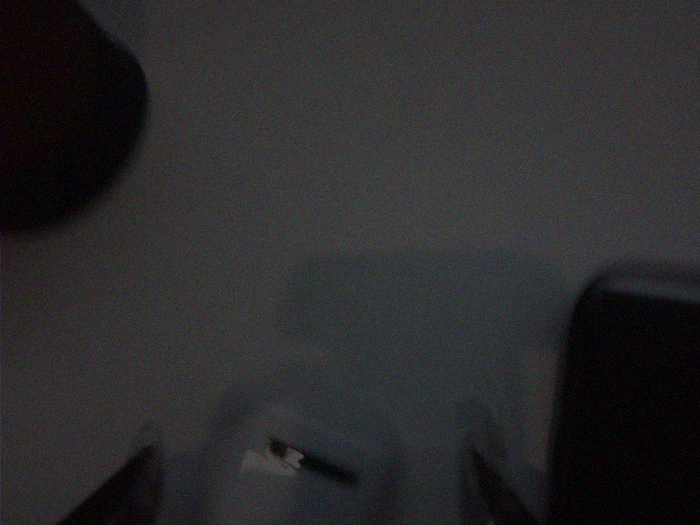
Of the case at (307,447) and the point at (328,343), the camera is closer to the case at (307,447).
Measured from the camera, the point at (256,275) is 6 in away.
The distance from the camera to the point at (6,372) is 7 in.
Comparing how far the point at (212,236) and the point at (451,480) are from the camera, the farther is the point at (212,236).
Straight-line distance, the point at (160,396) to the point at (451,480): 4 in.
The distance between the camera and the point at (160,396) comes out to 6 in.
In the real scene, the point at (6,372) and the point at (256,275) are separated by 4 in, point to point.
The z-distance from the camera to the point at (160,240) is 7 in.
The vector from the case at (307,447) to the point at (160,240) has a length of 4 in.
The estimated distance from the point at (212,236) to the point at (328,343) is 2 in.
